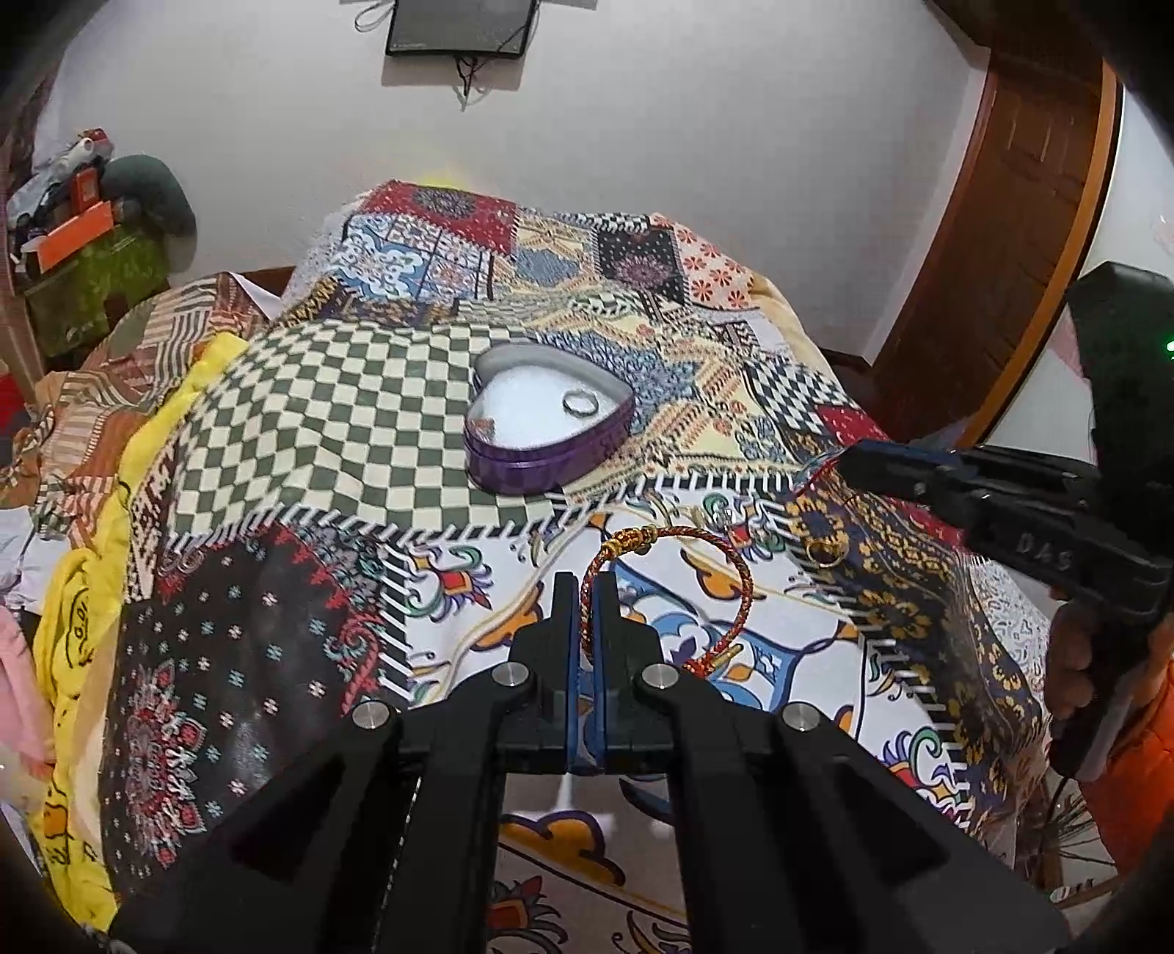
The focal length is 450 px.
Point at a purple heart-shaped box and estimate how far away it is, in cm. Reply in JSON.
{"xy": [519, 472], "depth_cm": 23.1}
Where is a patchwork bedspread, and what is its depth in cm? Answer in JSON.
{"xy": [320, 558], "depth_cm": 17.2}
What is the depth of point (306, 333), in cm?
27.5
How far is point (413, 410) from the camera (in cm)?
26.9
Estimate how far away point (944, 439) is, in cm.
125.9
